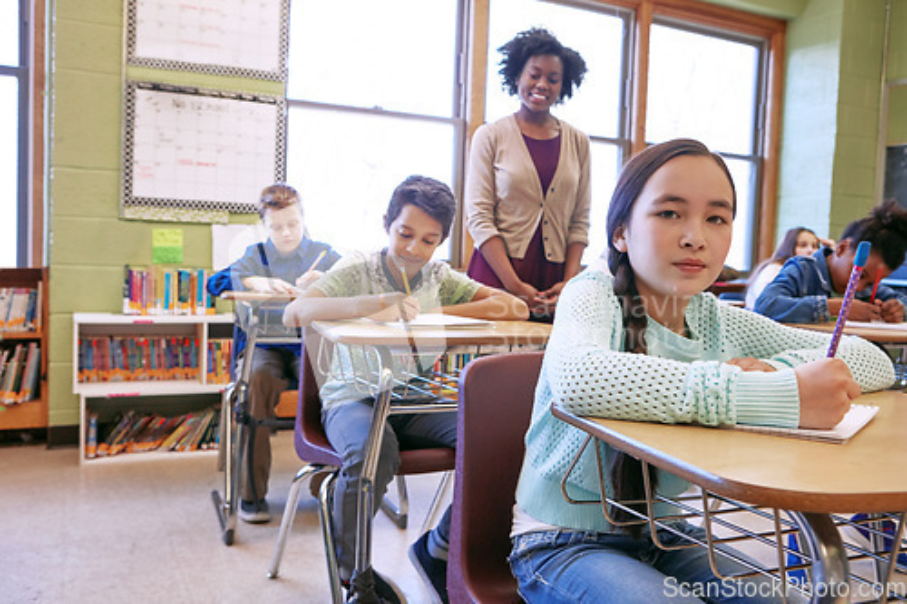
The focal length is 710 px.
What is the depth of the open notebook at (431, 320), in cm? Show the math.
Endpoints: (384, 322), (493, 321)
Real span ≈ 27.8 cm
Span in the image = √((493 - 384)² + (322 - 321)²) = 109 px
Distance from the camera = focal length × real span / span in the image = 710 × 27.8 / 109 = 181.1 cm
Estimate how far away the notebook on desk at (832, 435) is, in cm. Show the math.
Endpoints: (741, 430), (878, 407)
Real span ≈ 14.5 cm
Span in the image = √((878 - 741)² + (430 - 407)²) = 139 px
Distance from the camera = focal length × real span / span in the image = 710 × 14.5 / 139 = 74.1 cm
